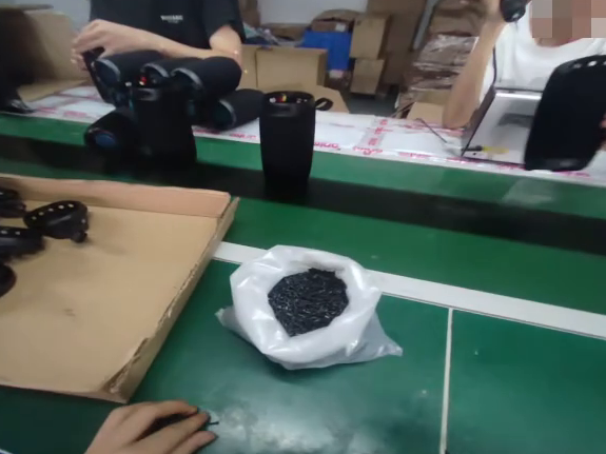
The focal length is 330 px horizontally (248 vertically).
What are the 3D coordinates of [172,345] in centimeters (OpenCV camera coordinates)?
(-13.3, 15.8, 30.5)

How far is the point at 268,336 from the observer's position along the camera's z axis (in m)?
0.235

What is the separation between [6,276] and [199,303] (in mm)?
237

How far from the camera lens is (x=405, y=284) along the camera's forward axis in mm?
386

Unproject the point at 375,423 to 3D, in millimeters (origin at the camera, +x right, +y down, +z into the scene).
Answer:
(62, 219, 250)

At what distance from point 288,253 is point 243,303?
0.272 ft

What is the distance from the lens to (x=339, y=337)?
9.57 inches

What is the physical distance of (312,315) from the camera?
27.9cm

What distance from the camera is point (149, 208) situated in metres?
0.446

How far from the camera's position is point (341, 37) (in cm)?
312.8

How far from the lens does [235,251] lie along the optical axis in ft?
1.425

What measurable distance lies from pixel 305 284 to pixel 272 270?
41 mm

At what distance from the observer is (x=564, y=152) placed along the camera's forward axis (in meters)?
0.505

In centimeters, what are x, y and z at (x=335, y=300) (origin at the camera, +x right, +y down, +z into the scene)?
(3.0, 9.1, 30.0)

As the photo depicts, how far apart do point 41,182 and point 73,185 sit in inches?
2.13

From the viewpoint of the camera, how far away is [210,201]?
437mm
